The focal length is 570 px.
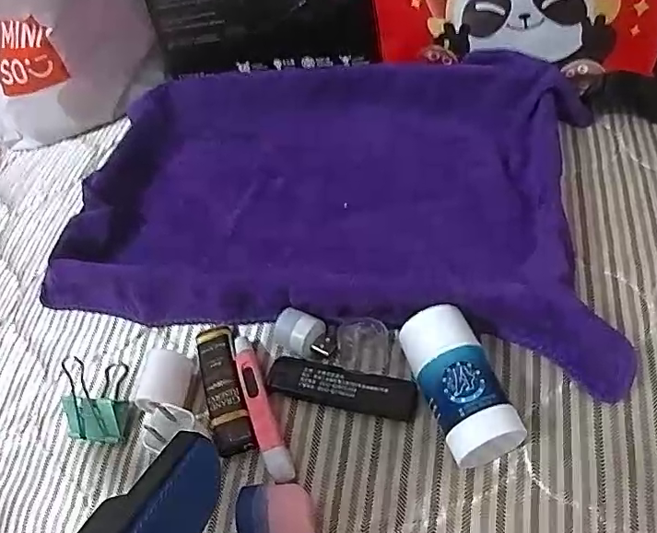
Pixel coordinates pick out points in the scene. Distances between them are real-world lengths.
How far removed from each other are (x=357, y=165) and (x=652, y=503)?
288mm

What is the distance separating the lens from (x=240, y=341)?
0.318 metres

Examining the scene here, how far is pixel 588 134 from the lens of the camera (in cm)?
37.8

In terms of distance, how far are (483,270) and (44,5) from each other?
0.402m

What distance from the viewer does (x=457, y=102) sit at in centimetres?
40.1

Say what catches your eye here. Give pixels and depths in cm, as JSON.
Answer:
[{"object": "pink-and-blue cap", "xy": [275, 521], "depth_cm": 24.2}]

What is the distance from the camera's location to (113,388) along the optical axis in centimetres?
33.3

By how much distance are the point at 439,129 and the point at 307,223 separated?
123 mm

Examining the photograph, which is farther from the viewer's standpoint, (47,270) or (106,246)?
(106,246)

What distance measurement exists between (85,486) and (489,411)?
0.767 feet

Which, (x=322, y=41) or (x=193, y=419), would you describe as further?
(x=322, y=41)

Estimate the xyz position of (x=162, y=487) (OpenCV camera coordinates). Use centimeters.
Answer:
(-3.1, 3.8, 9.2)

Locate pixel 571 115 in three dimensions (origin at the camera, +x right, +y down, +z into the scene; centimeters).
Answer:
(17.3, -11.3, 37.5)

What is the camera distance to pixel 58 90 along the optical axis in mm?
465

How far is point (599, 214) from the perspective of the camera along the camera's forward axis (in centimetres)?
33.0

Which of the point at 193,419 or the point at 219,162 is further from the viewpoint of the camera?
the point at 219,162

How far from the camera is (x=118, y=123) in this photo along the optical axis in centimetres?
52.7

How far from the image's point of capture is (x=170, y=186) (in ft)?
1.422
